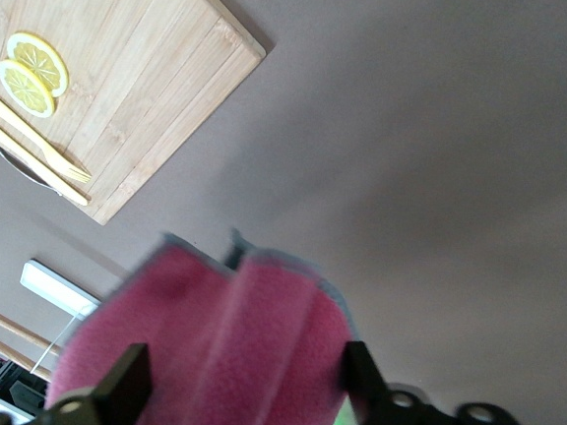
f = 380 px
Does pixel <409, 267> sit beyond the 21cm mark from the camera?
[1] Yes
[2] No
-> 1
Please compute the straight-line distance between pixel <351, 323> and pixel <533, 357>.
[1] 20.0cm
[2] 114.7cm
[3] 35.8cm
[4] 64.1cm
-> 1
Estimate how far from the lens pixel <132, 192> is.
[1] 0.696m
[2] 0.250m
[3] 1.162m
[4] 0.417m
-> 4
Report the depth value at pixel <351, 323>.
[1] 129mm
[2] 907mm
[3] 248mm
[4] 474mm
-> 4
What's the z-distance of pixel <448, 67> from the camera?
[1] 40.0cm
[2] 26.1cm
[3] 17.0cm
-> 2
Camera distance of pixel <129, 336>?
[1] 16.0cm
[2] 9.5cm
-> 1
